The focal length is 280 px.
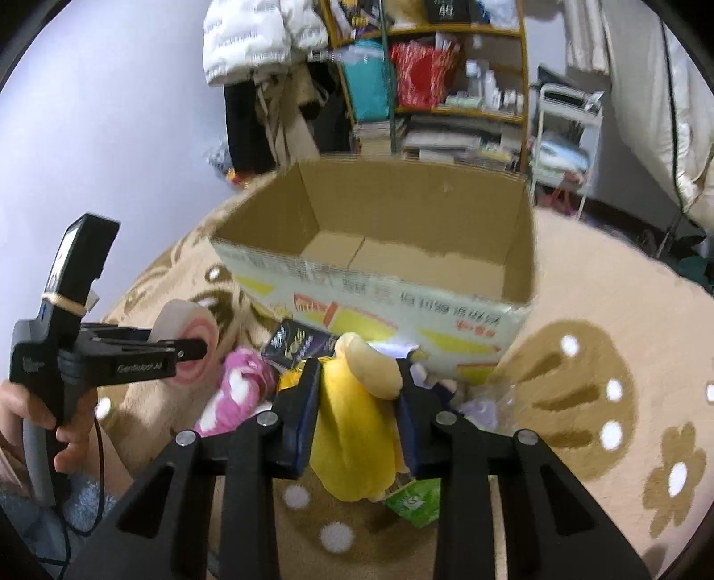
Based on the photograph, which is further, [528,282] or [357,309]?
[357,309]

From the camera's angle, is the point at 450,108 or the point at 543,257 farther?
the point at 450,108

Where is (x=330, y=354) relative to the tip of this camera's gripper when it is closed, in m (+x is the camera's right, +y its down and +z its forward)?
(-0.023, 0.013, 0.097)

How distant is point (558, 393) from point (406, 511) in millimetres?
157

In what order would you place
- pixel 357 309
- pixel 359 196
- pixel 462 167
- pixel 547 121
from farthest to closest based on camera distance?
pixel 547 121
pixel 359 196
pixel 462 167
pixel 357 309

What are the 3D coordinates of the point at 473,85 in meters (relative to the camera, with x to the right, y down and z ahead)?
(0.425, -0.758, 0.709)

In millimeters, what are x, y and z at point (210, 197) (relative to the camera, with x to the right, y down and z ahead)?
(-707, -478, 1146)

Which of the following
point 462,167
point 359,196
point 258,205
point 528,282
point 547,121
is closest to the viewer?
point 528,282

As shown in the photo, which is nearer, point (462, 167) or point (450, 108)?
point (462, 167)

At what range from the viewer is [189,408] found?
23.6 cm

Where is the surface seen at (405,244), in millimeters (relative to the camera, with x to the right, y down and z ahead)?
(58, -60, 311)

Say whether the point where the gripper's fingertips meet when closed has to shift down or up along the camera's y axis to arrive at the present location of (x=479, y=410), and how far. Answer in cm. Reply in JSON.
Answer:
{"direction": "down", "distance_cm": 5.0}

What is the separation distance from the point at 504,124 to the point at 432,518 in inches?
42.88

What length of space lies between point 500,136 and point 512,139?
5.2cm

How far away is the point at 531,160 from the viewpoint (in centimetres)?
66.1

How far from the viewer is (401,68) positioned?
0.705 metres

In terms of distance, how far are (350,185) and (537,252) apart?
204 millimetres

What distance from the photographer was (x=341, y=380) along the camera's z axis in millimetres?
104

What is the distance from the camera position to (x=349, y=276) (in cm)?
15.6

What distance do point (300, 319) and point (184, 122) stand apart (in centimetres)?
124.0

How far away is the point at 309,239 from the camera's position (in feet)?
1.126

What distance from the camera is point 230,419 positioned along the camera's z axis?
0.565 ft

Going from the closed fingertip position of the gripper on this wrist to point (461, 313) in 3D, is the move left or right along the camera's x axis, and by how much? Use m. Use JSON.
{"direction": "right", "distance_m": 0.055}

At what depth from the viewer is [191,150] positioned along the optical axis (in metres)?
0.963

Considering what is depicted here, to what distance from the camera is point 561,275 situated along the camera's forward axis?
0.820 feet

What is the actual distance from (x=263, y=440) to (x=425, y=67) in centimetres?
104.3

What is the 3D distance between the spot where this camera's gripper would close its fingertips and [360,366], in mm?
28
